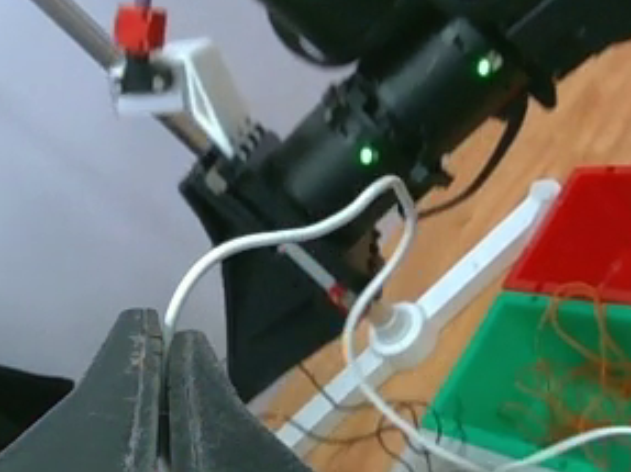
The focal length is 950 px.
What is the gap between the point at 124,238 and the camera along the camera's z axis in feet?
2.797

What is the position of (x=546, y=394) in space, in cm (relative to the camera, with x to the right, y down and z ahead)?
(16.2, 11.4, 71.7)

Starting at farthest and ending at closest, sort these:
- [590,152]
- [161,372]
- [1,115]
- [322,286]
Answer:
[590,152]
[1,115]
[322,286]
[161,372]

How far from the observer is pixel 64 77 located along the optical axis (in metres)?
0.806

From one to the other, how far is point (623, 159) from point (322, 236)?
1.721ft

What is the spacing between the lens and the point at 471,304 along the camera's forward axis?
2.835ft

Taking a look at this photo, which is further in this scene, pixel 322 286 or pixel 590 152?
pixel 590 152

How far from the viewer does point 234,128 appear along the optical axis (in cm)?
42.4

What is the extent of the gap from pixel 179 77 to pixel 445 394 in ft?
1.191

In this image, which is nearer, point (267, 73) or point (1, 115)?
point (1, 115)

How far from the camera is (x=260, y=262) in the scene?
1.413 ft

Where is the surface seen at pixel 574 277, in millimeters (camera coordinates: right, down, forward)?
(192, 31, 757)

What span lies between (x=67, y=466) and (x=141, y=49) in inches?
13.26

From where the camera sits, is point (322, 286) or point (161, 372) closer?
point (161, 372)

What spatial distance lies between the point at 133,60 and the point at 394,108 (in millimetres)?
114

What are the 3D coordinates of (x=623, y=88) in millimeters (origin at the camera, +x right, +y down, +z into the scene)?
(279, -137, 928)

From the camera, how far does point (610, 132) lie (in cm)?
89.8

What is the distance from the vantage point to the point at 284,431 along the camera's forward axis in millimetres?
880

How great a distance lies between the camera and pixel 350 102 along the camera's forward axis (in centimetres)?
40.5

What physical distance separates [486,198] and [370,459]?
0.946 ft

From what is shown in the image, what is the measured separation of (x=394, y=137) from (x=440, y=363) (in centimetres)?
46.8

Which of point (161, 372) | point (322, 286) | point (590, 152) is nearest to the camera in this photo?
point (161, 372)

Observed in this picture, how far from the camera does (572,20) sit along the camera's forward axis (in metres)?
0.362
